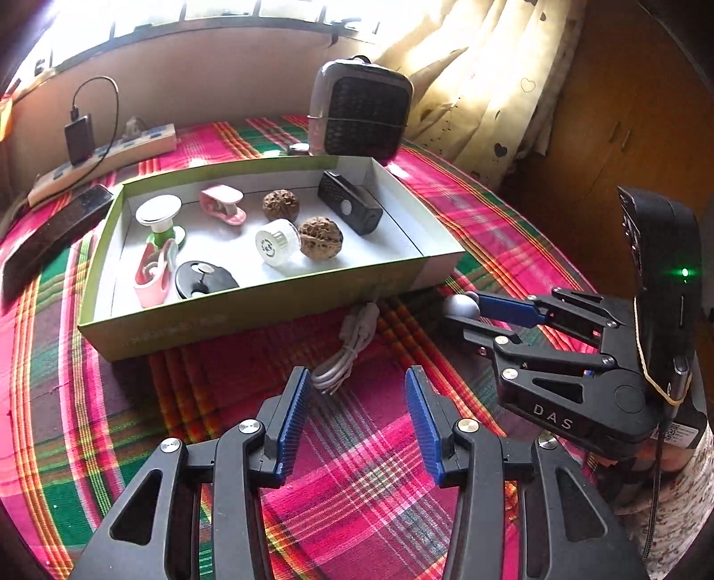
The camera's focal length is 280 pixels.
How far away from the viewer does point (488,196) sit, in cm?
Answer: 38.1cm.
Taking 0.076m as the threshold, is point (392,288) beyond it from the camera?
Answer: Yes.
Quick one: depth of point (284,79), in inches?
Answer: 15.5in.
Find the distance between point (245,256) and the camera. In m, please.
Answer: 0.176m.
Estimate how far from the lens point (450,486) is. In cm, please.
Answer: 6.3cm.
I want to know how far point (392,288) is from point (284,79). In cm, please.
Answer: 50.8cm.
